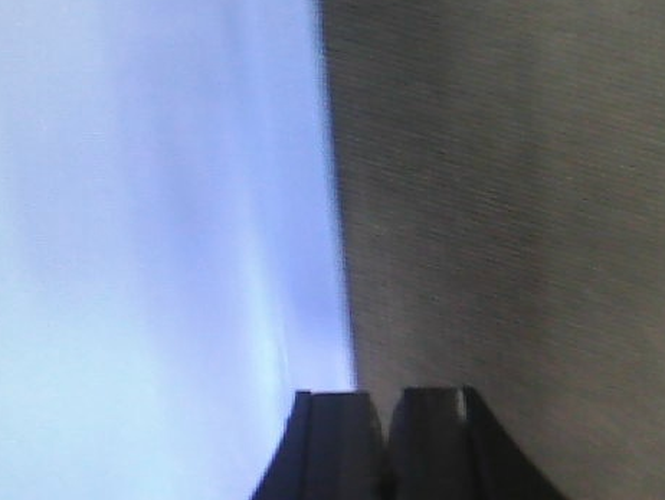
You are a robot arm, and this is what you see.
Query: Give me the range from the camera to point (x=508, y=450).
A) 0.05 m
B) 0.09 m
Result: B
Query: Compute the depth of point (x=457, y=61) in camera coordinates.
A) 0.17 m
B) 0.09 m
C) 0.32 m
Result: A
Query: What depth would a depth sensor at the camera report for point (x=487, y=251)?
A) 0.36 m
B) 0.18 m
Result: B
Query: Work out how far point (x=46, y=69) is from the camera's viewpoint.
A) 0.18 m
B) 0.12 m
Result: A
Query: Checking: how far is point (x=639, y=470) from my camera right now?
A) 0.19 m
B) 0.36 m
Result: A
